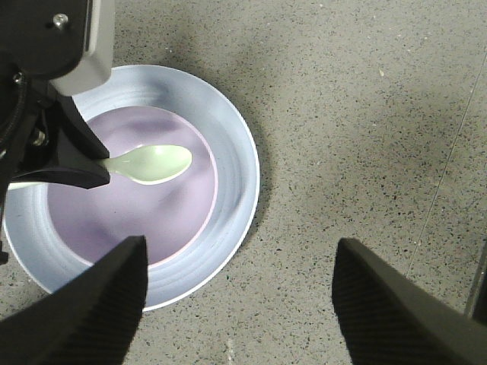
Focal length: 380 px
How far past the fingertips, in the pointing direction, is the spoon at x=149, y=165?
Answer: That'd be 6.2 inches.
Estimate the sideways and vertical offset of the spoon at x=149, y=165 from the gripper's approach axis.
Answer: Move 2.7 inches left and 1.0 inches down.
